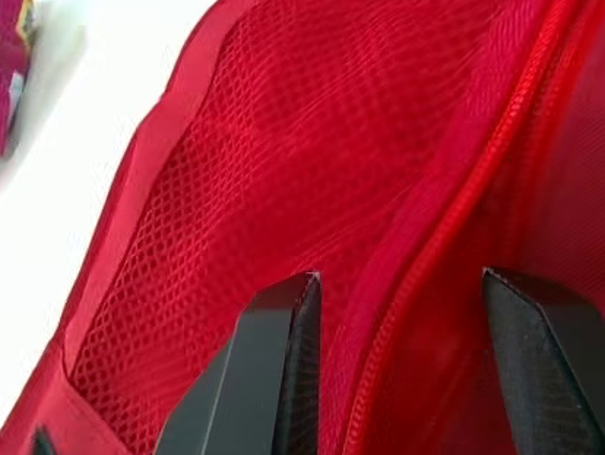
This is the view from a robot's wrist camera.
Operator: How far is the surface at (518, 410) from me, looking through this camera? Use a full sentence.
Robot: The surface at (518, 410) lies at roughly 0.079m from the camera.
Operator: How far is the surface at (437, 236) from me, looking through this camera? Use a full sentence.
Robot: The surface at (437, 236) lies at roughly 0.093m from the camera.
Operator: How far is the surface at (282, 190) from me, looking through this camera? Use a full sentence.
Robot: The surface at (282, 190) lies at roughly 0.136m from the camera.
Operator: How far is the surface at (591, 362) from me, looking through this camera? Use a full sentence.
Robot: The surface at (591, 362) lies at roughly 0.064m from the camera.
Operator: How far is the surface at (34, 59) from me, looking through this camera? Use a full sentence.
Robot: The surface at (34, 59) lies at roughly 0.360m from the camera.
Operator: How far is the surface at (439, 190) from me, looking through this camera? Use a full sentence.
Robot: The surface at (439, 190) lies at roughly 0.100m from the camera.
